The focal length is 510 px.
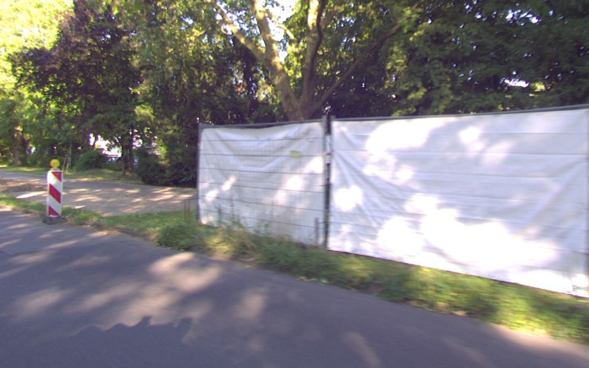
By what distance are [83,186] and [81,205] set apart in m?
8.28

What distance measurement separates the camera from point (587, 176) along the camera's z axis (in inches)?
181

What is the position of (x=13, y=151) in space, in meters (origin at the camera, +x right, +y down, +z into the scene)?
(-37.10, -4.37, 71.32)

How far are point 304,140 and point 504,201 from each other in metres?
3.11

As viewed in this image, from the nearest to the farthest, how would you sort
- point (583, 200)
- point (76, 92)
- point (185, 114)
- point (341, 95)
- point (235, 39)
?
point (583, 200) → point (341, 95) → point (185, 114) → point (235, 39) → point (76, 92)

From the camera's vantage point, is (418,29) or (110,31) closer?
(418,29)

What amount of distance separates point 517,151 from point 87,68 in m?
31.1

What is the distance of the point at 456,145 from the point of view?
5.73 m

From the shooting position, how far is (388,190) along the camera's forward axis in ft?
21.1

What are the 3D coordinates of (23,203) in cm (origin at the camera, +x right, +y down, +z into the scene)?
(-728, 49, 1464)

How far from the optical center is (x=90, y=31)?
3235 centimetres

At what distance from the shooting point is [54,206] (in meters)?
12.4

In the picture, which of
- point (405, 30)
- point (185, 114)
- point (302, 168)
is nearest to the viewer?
point (302, 168)

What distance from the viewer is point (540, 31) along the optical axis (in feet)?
46.5

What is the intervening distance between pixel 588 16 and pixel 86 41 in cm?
2940

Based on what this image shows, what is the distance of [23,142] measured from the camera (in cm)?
5795

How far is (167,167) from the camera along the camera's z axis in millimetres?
24399

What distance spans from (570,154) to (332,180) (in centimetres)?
319

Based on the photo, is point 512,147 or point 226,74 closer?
point 512,147

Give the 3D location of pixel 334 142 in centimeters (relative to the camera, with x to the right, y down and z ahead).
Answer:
(57, -56, 704)

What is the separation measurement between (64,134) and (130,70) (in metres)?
11.3

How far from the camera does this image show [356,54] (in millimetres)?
23062

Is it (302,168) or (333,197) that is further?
(302,168)
